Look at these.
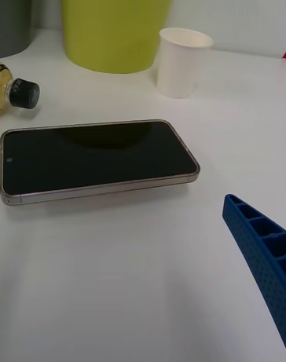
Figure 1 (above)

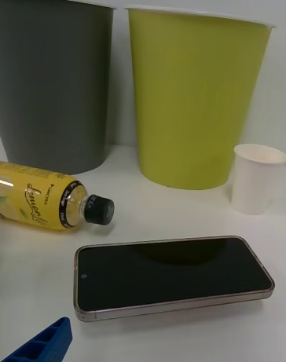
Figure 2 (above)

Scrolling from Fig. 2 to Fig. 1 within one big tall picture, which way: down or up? Down
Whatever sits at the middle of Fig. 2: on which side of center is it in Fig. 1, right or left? Left
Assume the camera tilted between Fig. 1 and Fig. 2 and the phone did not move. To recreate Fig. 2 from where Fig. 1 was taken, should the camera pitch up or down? Up
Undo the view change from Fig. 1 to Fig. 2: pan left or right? Right
